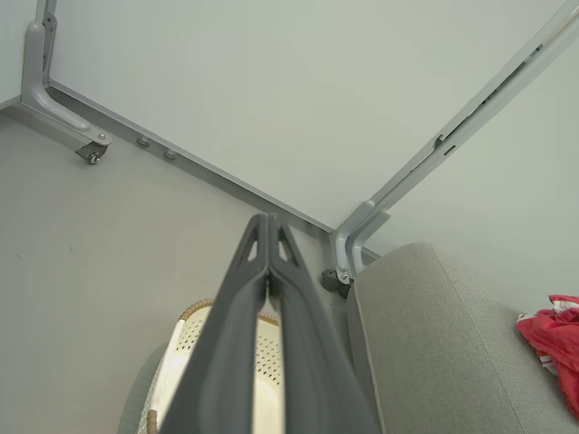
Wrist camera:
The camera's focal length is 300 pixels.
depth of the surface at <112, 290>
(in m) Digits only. 0.531
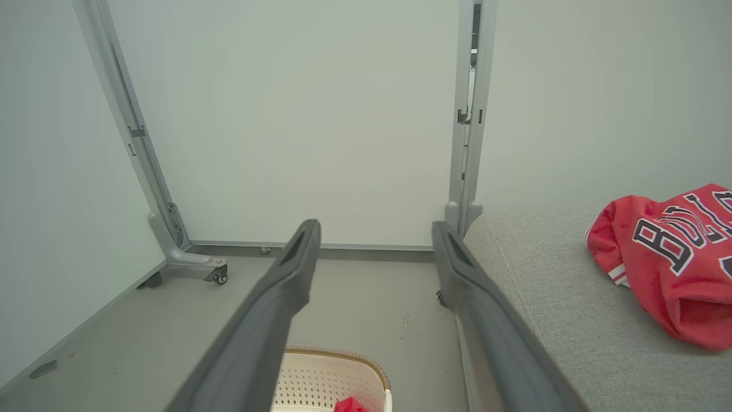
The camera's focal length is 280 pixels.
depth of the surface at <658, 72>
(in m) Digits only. 0.630
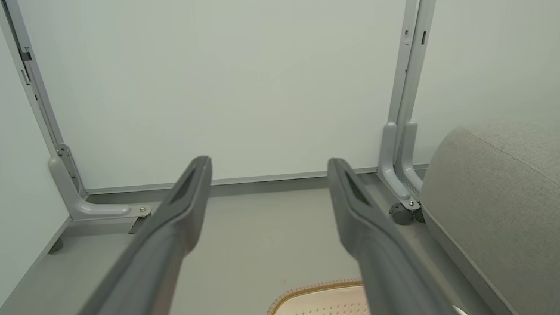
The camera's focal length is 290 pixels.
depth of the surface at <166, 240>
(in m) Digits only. 0.071
